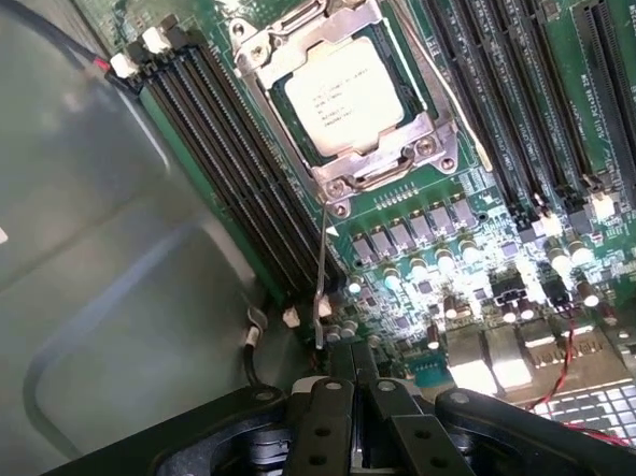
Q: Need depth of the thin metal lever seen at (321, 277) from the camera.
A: about 0.220 m
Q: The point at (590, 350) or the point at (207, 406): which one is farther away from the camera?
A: the point at (590, 350)
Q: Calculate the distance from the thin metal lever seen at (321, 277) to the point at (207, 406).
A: about 0.127 m
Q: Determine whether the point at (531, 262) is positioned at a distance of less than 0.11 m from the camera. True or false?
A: false
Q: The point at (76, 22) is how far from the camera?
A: about 0.193 m
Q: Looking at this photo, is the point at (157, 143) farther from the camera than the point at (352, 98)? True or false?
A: true
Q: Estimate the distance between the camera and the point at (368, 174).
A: about 0.197 m
